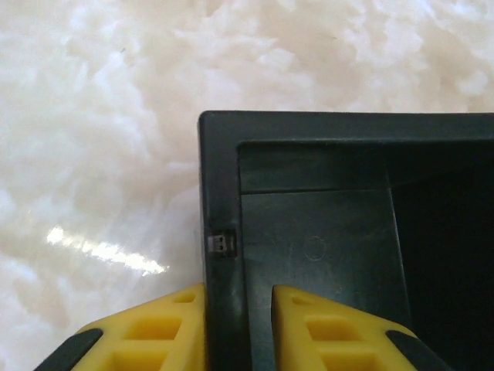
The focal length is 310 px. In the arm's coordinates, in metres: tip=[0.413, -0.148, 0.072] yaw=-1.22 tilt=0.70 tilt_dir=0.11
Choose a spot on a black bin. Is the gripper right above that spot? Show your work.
Black bin: pixel (224, 232)
Spot straight below the gripper: (244, 299)
Error right in the picture ≈ -0.010 m
Error up in the picture ≈ 0.019 m
Picture right, in the arm's axes = (cos(yaw), sin(yaw)) = (cos(-1.22), sin(-1.22)) = (0.344, -0.939)
Picture up, in the arm's axes = (-sin(yaw), cos(yaw)) = (0.939, 0.344)
Move = error right * picture right + error up * picture up = -0.010 * (0.344, -0.939) + 0.019 * (0.939, 0.344) = (0.014, 0.016) m
New position = tip + move = (0.413, -0.148) + (0.014, 0.016) = (0.427, -0.132) m
Length of the move = sqrt(0.014^2 + 0.016^2) = 0.021 m
Lined up (within 0.02 m)? 0.021 >= 0.02, so no
